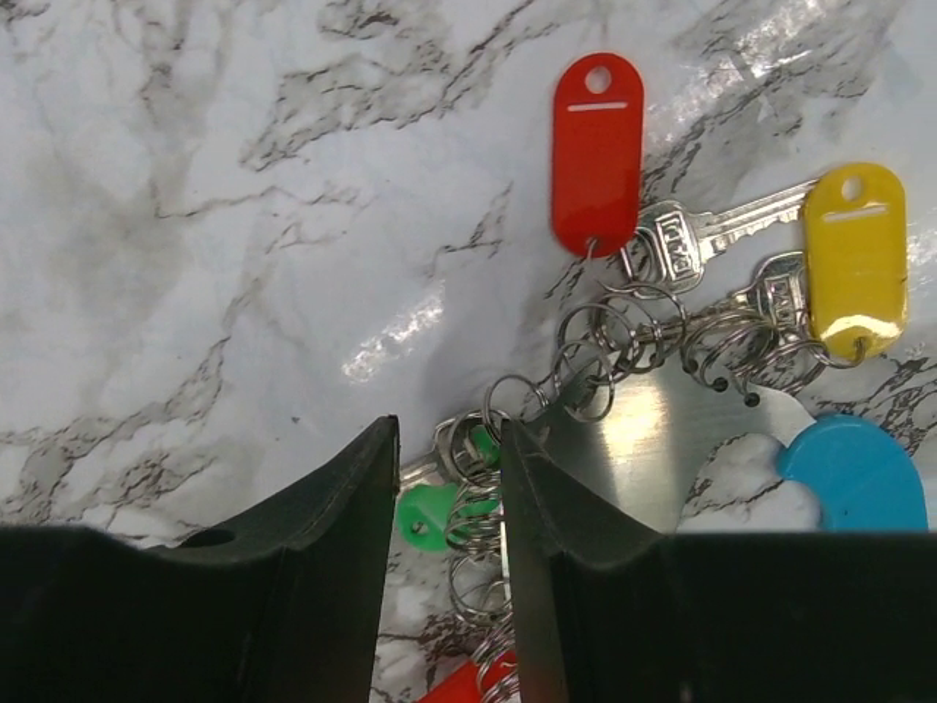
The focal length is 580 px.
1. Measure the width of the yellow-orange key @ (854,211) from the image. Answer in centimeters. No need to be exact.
approximately 2 cm
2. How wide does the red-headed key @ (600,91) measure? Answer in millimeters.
approximately 22 mm
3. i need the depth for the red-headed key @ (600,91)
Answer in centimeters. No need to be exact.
approximately 14 cm
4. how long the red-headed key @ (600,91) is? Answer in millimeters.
approximately 49 mm
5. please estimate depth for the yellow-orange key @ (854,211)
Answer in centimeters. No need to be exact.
approximately 14 cm
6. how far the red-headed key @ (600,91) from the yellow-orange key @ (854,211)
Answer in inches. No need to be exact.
approximately 3 in
